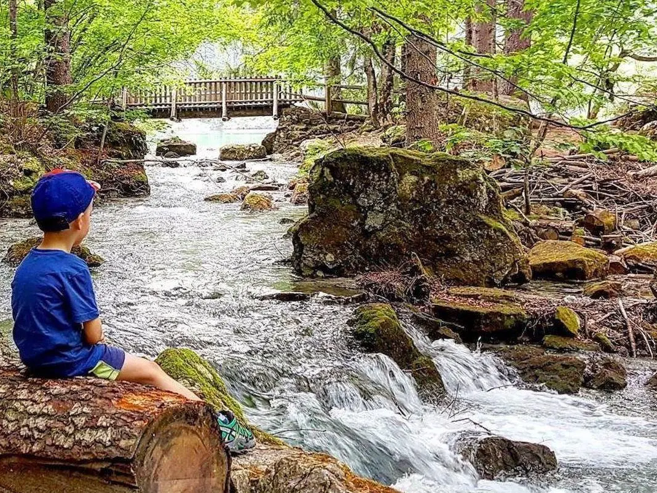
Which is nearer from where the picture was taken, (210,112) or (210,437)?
(210,437)

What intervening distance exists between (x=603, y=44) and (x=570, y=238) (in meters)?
5.12

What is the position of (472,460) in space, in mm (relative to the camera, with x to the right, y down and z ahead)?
(1184, 1752, 5307)

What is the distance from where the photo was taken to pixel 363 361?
22.5 feet

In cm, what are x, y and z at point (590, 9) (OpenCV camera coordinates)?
(240, -217, 593)

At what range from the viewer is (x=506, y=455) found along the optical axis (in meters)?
5.23

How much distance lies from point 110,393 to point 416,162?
7.83 meters

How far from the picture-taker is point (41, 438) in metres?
2.69

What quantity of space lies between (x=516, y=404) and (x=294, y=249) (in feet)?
15.3

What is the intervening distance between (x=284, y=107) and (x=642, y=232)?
967 inches

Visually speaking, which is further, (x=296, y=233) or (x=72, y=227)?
(x=296, y=233)

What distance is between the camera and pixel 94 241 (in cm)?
1232

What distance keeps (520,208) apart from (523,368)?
677 cm

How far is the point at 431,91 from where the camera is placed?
11201 mm

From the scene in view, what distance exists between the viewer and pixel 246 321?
792cm

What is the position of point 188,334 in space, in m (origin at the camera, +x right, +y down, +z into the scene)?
(-1.59, 1.00, 7.35)

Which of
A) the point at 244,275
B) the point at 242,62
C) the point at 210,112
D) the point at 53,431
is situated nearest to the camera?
the point at 53,431

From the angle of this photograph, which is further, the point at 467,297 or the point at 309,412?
the point at 467,297

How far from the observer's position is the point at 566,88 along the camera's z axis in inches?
217

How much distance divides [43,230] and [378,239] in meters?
7.18

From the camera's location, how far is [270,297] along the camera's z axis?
8827 mm

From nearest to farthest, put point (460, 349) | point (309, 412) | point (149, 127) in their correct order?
point (309, 412)
point (460, 349)
point (149, 127)

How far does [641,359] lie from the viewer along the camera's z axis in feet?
24.4
